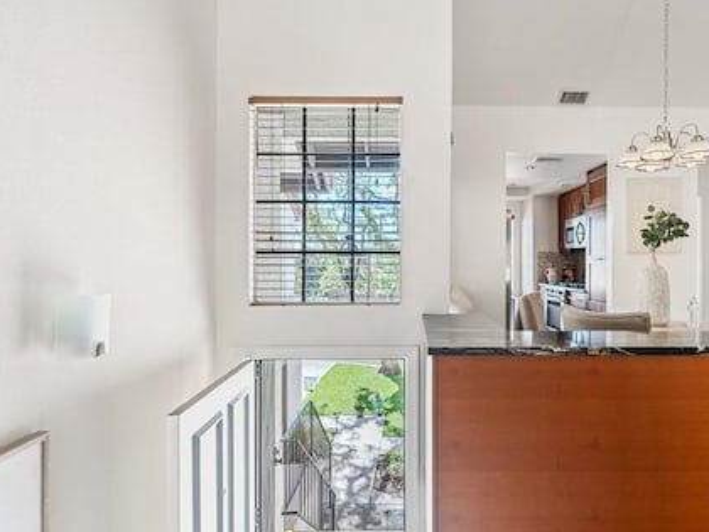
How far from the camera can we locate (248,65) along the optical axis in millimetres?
2950

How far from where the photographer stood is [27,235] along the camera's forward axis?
1.43m

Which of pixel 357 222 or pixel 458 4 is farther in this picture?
pixel 458 4

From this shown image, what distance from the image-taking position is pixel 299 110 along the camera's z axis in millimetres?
2998

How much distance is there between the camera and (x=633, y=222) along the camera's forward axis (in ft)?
16.6

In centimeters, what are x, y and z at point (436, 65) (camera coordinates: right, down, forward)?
(45, -109, 281)

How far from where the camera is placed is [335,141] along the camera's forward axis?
3005 millimetres

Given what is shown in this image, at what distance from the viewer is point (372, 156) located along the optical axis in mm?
2950

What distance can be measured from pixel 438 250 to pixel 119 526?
1.85 meters

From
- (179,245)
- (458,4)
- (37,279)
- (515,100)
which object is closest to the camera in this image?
(37,279)

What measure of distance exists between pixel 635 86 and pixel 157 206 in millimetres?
4457

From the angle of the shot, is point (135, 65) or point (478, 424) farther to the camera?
point (135, 65)

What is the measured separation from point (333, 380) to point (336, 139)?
1568 millimetres

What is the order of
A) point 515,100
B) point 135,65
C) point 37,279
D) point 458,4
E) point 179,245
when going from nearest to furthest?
point 37,279, point 135,65, point 179,245, point 458,4, point 515,100

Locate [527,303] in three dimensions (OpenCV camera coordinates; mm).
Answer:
(1390, 298, 4021)

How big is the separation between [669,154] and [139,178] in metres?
2.89

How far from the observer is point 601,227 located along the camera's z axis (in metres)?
5.57

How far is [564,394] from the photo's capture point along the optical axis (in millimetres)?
1611

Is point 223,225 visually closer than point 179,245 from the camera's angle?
No

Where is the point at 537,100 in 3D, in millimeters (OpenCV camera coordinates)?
(1801, -1618, 4947)

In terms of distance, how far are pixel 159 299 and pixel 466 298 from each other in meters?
3.21

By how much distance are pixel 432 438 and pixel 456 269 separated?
3371 millimetres

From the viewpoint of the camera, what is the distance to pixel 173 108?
92.8 inches
